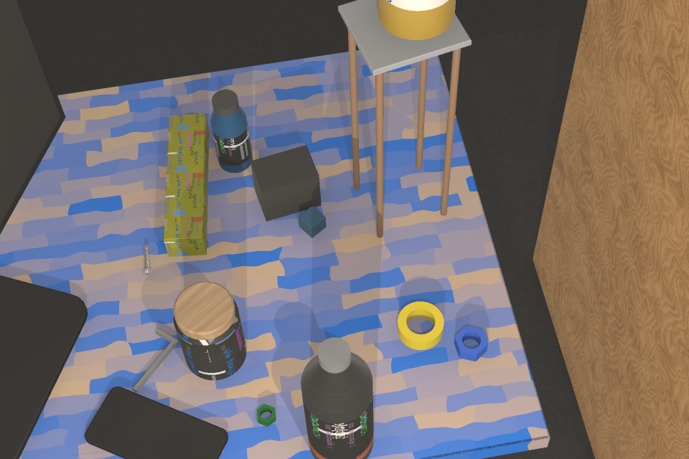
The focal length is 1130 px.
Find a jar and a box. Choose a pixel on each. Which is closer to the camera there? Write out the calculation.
Jar: pixel (209, 330), depth ≈ 115.3 cm
Box: pixel (186, 186), depth ≈ 133.9 cm
Depths: 115.3 < 133.9
Closer to the camera: jar
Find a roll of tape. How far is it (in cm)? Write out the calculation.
Position in the image: (420, 338)
Edge pixels: (420, 301), (420, 349)
Size in pixels = 349 − 301 = 48 px
Real size ≈ 5.5 cm
Depth = focal length × real size / size in pixels = 1130 × 5.5 / 48 = 129.5 cm
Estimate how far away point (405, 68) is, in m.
1.480
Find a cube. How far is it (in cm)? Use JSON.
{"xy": [312, 221], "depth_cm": 132.5}
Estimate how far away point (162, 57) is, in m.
2.360
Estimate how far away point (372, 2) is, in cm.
112.4
